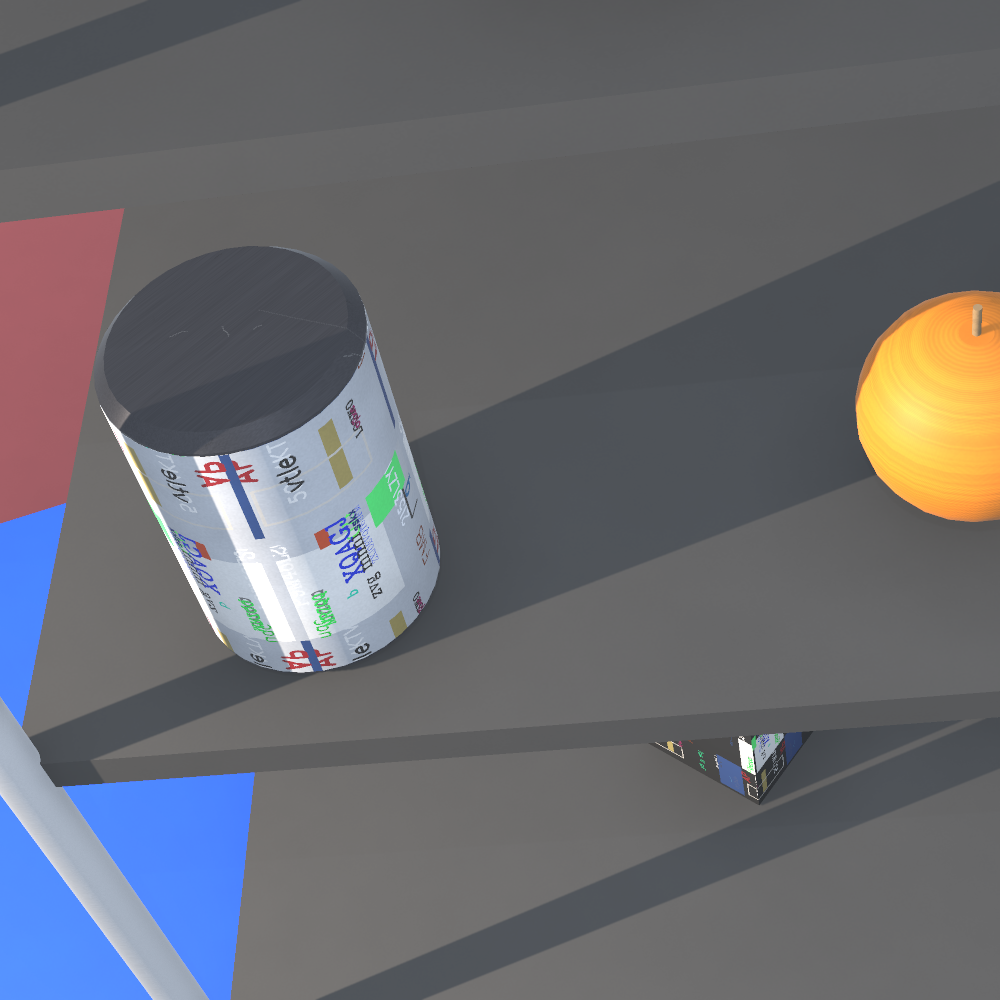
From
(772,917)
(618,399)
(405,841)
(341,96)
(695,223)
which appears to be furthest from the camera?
(405,841)

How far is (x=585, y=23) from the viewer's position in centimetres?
37.6

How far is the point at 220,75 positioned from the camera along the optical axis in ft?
1.26

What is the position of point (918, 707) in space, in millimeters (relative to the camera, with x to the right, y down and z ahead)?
(116, 58, 529)

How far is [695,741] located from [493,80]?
0.43 metres

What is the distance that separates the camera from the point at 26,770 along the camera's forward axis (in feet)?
1.82

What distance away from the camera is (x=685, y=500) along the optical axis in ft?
1.91

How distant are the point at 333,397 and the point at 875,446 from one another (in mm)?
157

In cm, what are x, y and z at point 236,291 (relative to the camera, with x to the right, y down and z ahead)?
(-7.0, -5.6, 51.0)

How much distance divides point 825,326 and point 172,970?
31.3 centimetres

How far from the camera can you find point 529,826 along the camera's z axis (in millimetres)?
773

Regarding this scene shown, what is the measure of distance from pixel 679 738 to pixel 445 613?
0.262 ft

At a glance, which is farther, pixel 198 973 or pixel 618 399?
pixel 198 973

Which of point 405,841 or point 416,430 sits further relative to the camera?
point 405,841

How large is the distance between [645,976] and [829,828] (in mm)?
94

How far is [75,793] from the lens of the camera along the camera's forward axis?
83.9cm

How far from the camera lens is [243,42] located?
15.40 inches

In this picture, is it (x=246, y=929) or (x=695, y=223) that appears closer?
(x=695, y=223)

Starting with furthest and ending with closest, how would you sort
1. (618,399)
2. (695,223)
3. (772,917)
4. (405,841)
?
(405,841) > (772,917) > (695,223) > (618,399)

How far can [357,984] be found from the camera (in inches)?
29.25

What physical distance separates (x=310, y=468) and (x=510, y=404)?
135 mm

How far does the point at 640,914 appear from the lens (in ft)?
2.43

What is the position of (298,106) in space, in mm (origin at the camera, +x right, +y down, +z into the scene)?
(-40, -77, 375)
